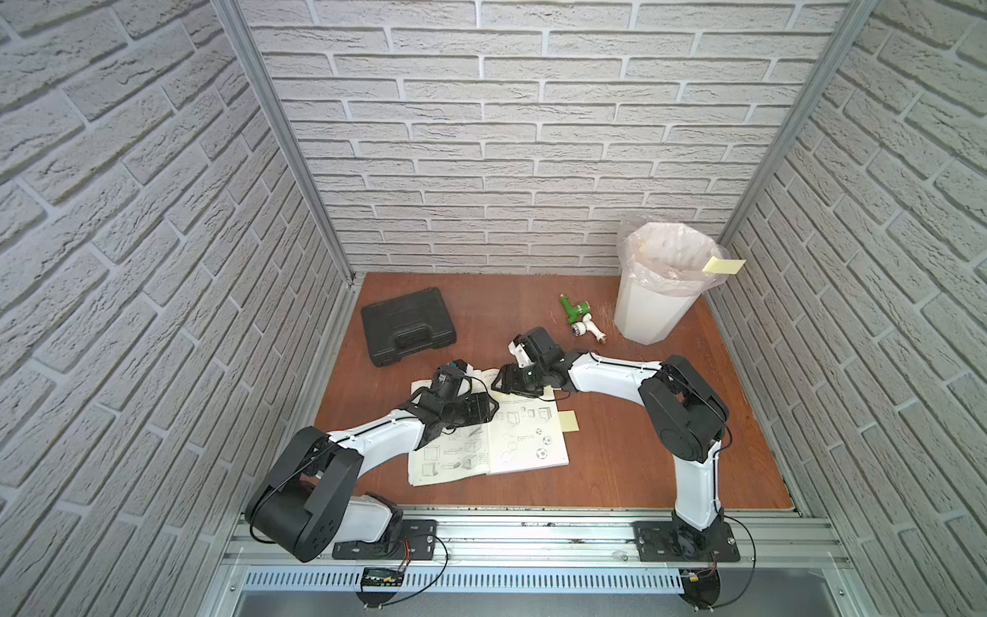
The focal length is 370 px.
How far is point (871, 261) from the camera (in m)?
0.687
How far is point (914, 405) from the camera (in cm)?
61.2
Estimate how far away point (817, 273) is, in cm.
80.9
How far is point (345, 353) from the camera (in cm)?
105.0
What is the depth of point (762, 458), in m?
0.870
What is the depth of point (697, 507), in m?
0.618
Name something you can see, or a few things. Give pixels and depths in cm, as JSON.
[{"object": "black plastic tool case", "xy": [395, 328], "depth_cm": 102.3}, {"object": "white plastic tap", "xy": [579, 328], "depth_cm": 105.2}, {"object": "yellow note on bin", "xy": [716, 266], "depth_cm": 88.3}, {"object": "yellow sticky note", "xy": [568, 419], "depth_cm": 90.9}, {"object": "white trash bin", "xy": [657, 283], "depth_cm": 84.5}, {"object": "green plastic tap", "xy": [574, 313], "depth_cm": 111.3}]
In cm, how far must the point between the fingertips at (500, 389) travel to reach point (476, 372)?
8.4
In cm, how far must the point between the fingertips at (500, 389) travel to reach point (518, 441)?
13.3
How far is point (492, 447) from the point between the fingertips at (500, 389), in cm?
14.0
